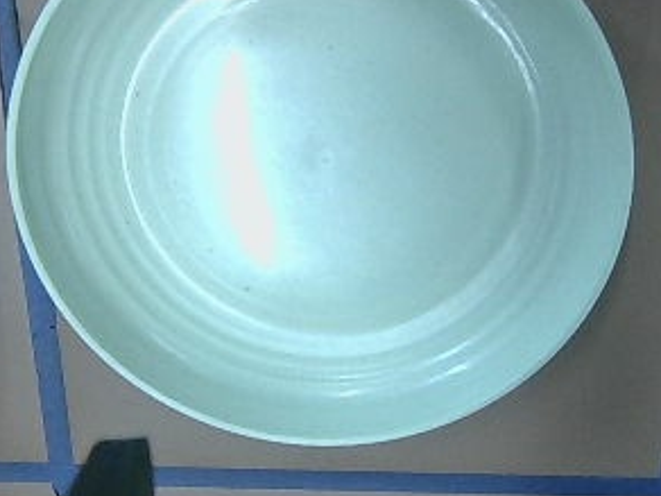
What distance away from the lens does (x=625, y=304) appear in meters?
0.38

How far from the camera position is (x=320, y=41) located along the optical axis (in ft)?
1.09

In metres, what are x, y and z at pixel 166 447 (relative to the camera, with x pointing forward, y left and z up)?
(0.415, 0.063, -0.076)

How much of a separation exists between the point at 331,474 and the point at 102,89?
6.87 inches

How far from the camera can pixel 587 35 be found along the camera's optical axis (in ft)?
1.01

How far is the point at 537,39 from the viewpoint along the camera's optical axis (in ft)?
1.05

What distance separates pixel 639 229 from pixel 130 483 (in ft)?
0.87

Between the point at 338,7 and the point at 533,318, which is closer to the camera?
the point at 338,7

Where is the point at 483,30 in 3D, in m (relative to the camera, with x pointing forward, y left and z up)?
(0.325, -0.047, 0.068)

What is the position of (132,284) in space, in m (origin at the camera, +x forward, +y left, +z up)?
(0.368, 0.067, -0.012)

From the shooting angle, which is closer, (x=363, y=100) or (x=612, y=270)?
(x=363, y=100)

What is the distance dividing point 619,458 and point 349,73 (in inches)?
7.32

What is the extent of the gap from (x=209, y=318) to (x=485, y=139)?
0.12m

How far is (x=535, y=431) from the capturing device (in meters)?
0.40

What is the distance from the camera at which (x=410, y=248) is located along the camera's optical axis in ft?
1.19

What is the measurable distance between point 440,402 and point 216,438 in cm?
9.3

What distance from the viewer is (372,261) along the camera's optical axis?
366 mm

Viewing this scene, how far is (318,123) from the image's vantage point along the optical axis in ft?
1.13

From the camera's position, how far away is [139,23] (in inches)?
12.93

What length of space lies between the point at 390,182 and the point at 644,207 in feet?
0.29
